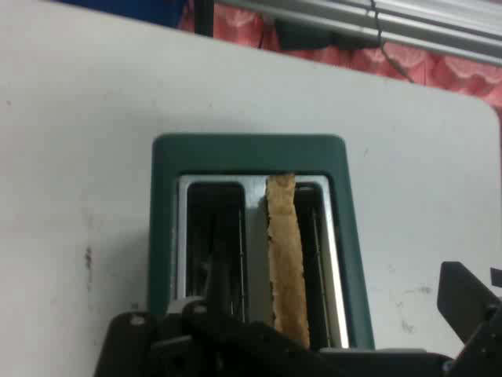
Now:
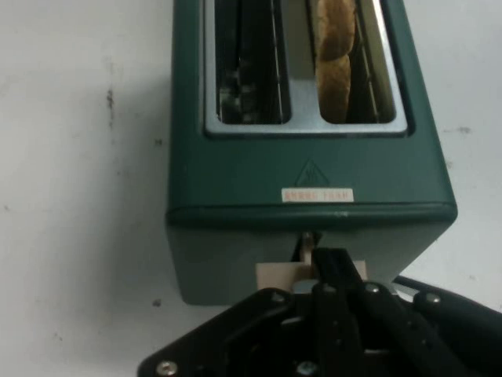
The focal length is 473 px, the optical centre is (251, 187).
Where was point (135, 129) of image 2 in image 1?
[111, 291]
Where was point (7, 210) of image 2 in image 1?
out of view
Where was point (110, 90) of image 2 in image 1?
[88, 248]
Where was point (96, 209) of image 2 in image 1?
out of view
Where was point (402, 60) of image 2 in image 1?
[358, 339]
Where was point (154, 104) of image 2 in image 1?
[131, 262]
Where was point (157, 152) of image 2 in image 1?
hidden
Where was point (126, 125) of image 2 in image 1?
[103, 287]
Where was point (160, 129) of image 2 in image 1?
[136, 291]
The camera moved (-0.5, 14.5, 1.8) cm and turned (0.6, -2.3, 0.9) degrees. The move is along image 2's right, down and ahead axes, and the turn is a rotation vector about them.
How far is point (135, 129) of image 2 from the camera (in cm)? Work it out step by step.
Match in image 1: (111, 291)
Lens distortion: small
With the camera's turn undone = (111, 291) rotated by (-0.6, 2.3, -0.9) degrees = (133, 297)
Disparity in y = 297 - 129 = 168 px
Pixels from centre = 297 - 187 = 110 px
Depth = (focal length * move down - pixels from centre * move ahead) / disparity = (473 * 14.5 - 110 * 1.8) / 168 = (6858.5 - 198) / 168 = 6660.5 / 168 = 39.6 cm
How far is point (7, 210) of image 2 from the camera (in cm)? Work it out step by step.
Match in image 1: out of view, so can't triangulate
Depth by eye ≈ 35.9 cm
